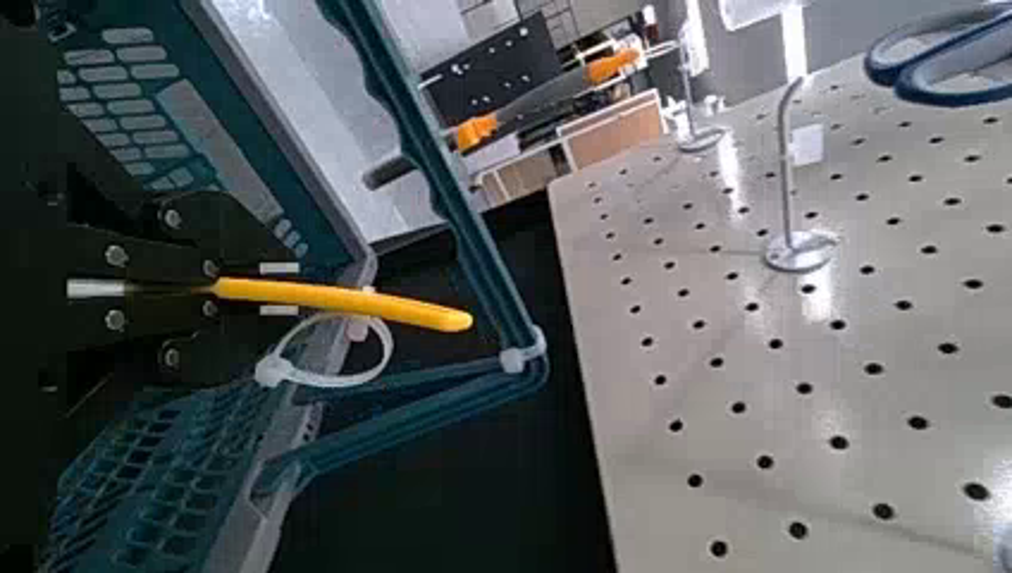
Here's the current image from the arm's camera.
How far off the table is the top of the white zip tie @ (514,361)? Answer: ~9.1 cm
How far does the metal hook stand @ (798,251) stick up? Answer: ~7.4 cm
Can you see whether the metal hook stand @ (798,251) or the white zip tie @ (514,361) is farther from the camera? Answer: The metal hook stand
